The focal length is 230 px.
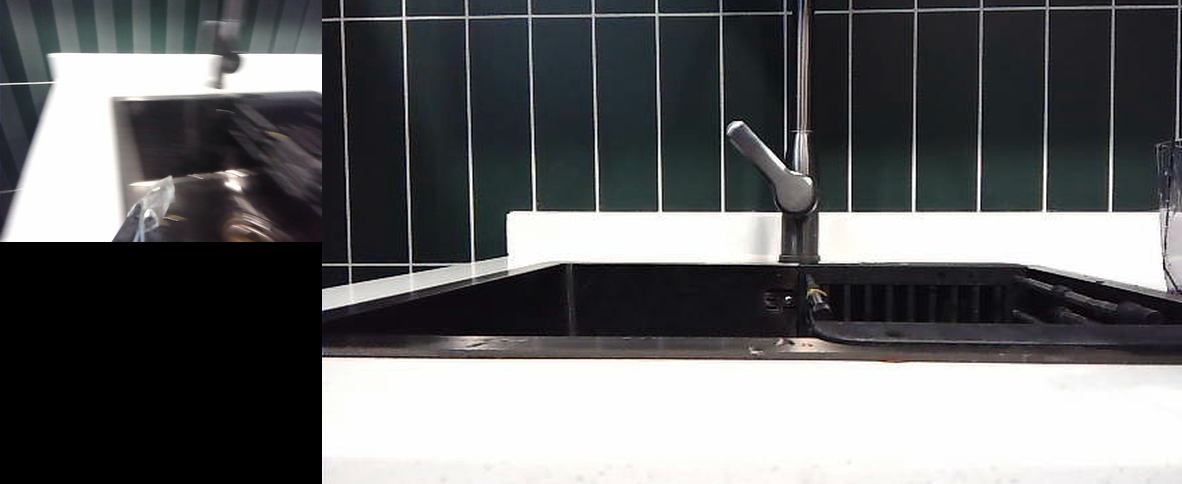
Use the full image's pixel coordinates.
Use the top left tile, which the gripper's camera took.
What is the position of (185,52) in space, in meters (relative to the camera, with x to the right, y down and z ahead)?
(0.049, -0.169, 0.557)

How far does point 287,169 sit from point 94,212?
282mm

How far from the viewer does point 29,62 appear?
0.477m

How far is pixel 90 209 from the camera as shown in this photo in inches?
8.19

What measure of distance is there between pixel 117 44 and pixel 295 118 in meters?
0.431

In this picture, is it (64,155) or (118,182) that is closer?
(118,182)

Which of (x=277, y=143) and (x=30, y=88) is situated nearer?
(x=277, y=143)

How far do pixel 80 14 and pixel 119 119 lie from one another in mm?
254

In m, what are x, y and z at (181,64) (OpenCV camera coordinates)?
(0.040, -0.139, 0.556)

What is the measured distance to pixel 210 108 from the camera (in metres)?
0.474

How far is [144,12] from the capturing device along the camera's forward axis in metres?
0.491

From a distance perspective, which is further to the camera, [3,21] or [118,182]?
[3,21]

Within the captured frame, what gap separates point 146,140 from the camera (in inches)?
18.49

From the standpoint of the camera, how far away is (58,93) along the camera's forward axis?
42.8 cm

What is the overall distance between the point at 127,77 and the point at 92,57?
0.087m

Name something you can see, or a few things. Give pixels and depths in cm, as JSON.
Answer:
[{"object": "wide black sunken sink", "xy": [181, 142], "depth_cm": 49.4}]

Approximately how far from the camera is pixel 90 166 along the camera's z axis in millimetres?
256

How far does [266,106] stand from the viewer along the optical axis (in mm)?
480
